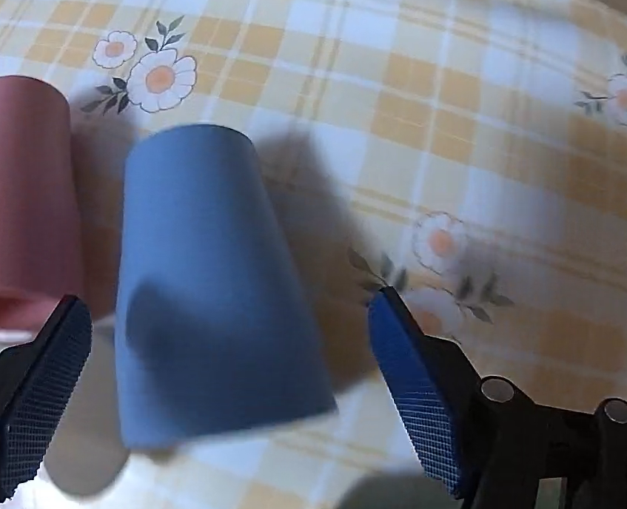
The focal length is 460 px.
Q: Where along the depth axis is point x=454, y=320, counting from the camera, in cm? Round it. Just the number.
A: 19
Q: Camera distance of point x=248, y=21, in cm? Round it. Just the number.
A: 22
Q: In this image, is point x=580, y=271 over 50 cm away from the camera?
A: nope
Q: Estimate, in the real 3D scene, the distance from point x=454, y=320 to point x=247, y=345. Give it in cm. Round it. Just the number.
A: 10
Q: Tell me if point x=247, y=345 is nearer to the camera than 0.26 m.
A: yep
